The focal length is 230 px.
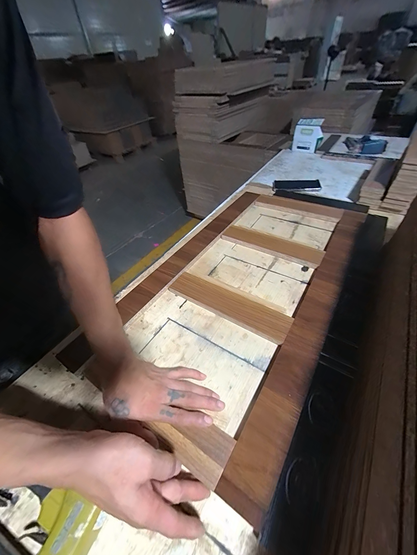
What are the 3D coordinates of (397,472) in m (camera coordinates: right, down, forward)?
(0.159, 0.164, 0.189)

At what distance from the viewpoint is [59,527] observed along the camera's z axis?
242 millimetres

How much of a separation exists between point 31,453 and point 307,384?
350mm

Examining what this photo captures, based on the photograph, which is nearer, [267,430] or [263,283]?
[267,430]

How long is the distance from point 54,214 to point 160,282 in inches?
10.31

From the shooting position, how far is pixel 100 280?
0.333 m

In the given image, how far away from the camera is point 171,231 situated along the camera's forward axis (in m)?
2.305

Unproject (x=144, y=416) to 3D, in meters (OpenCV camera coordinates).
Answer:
(-0.085, 0.186, 0.301)

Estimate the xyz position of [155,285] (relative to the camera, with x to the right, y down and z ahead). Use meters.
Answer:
(-0.123, 0.019, 0.523)

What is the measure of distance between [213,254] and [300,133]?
2.947ft

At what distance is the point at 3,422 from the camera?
0.768 ft

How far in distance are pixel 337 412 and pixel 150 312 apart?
1.217 feet

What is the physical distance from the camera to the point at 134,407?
0.306m

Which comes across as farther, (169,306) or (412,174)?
(412,174)

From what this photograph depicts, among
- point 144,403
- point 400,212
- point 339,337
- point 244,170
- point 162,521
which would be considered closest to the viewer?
point 162,521

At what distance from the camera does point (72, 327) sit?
1.628 feet

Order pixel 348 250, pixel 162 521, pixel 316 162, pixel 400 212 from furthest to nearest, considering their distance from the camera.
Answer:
1. pixel 316 162
2. pixel 400 212
3. pixel 348 250
4. pixel 162 521

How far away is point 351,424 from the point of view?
11.83 inches

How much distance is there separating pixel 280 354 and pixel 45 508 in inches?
14.38

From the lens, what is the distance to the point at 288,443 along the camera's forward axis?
30.1 centimetres

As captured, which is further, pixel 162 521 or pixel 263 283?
pixel 263 283

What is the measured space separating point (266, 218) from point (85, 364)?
0.622 metres

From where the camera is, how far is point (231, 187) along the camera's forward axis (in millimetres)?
1770
